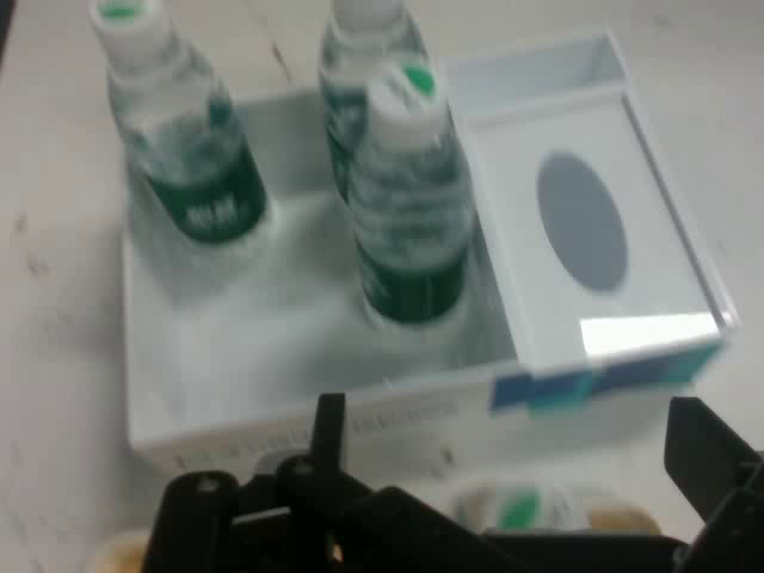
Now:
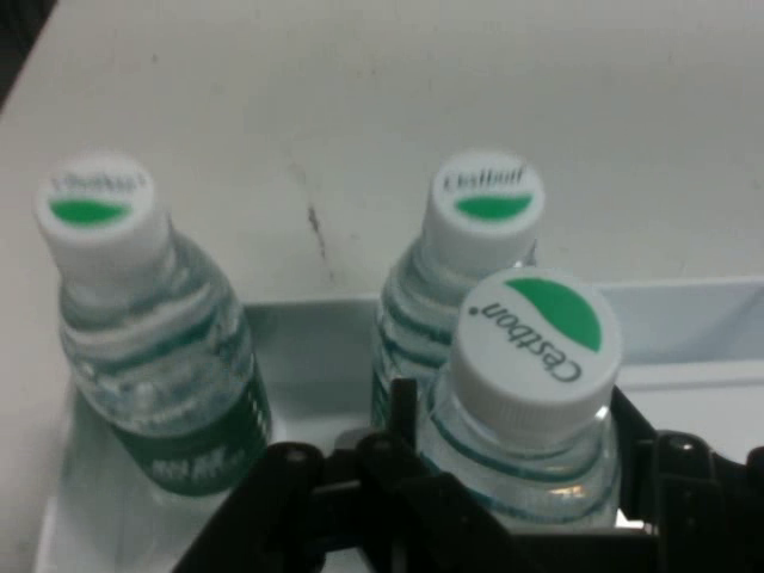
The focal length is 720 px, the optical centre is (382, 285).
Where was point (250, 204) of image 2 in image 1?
[229, 49]
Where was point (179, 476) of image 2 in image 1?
[207, 222]
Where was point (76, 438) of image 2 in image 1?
[132, 204]
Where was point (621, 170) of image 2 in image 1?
out of view
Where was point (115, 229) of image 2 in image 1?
[137, 23]
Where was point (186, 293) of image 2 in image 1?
[187, 74]
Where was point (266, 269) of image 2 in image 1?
[249, 96]
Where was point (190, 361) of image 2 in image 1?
[198, 124]
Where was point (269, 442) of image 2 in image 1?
[266, 208]
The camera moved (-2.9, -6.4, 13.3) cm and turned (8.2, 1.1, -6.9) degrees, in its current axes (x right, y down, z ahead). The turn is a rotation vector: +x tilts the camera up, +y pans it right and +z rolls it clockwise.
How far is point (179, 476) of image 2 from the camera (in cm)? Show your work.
Match in image 1: (207, 222)
Lens distortion: small
Without the rotation = (207, 222) rotated by (-8.2, -1.1, 6.9) degrees = (196, 304)
Parallax in y = 304 - 476 = -172 px
Pixels from centre = 304 - 285 = 19 px
Depth = (focal length × move down - pixels from centre × move ahead) / parallax = (720 × (-6.4) - 19 × 13.3) / (-172) = (-4608 - 252.7) / (-172) = -4860.7 / (-172) = 28.3 cm
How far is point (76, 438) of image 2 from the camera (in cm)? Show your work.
Match in image 1: (132, 204)
Lens distortion: small
Without the rotation = (132, 204) rotated by (-8.2, -1.1, 6.9) degrees = (124, 277)
Parallax in y = 277 - 438 = -161 px
Pixels from centre = 277 - 285 = -8 px
Depth = (focal length × move down - pixels from centre × move ahead) / parallax = (720 × (-6.4) - (-8) × 13.3) / (-161) = (-4608 - (-106.4)) / (-161) = -4501.6 / (-161) = 28.0 cm
